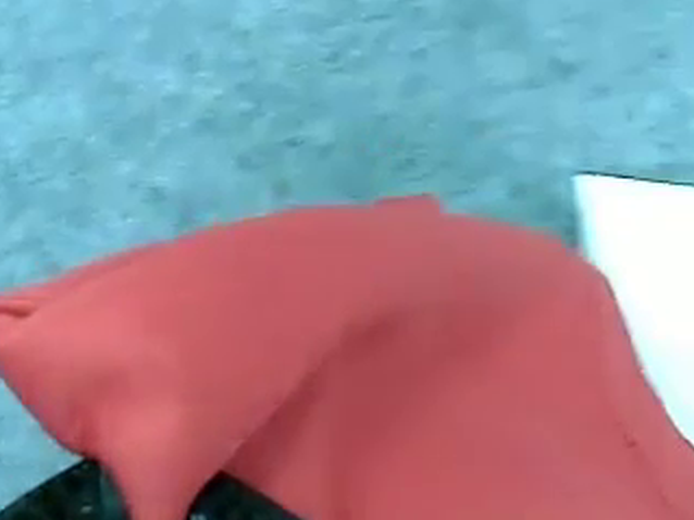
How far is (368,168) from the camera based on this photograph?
0.911 feet

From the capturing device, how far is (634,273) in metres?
0.280

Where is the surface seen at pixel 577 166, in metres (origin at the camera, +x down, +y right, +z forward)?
(-0.026, 0.065, 0.301)

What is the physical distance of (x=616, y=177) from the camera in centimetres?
29.2

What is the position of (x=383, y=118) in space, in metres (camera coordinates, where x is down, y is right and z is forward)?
(-0.039, 0.010, 0.282)

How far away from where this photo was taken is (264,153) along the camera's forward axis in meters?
0.268

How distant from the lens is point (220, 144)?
0.865ft

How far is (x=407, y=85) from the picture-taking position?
286 millimetres

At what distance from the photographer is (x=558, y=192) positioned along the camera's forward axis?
0.297m

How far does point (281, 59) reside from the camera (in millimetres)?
274

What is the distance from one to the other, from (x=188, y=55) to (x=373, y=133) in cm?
5.5

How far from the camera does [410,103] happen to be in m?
0.286

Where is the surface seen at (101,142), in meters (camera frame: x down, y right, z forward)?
(-0.031, -0.063, 0.252)

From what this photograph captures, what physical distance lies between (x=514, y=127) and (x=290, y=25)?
7.1cm
